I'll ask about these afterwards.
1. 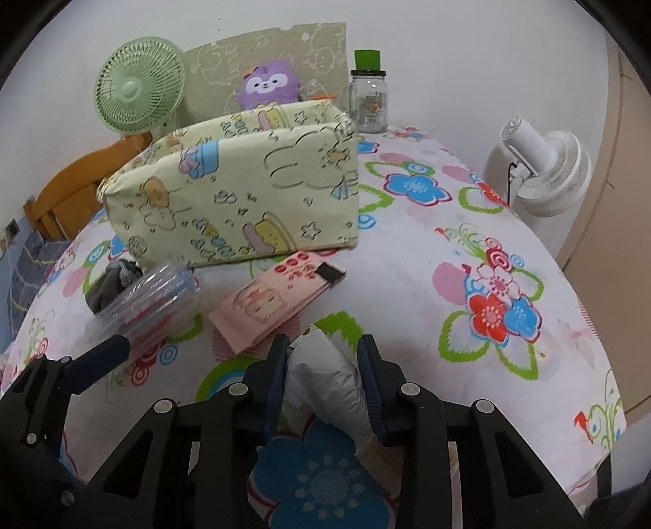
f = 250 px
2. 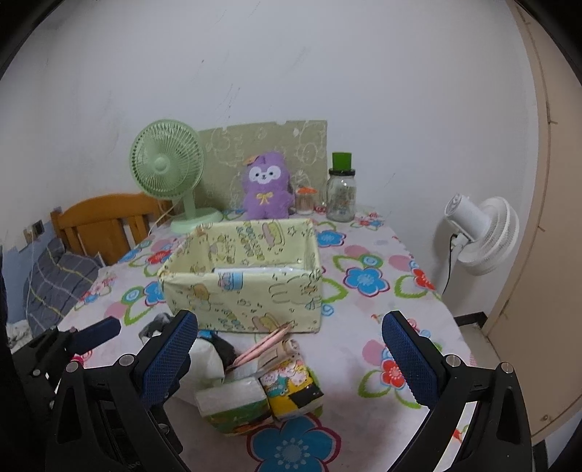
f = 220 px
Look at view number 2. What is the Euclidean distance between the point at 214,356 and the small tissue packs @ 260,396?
51 mm
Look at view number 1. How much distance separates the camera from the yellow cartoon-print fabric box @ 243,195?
147 mm
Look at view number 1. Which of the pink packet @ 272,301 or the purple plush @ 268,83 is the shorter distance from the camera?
the pink packet
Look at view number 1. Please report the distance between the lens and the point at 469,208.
231 mm
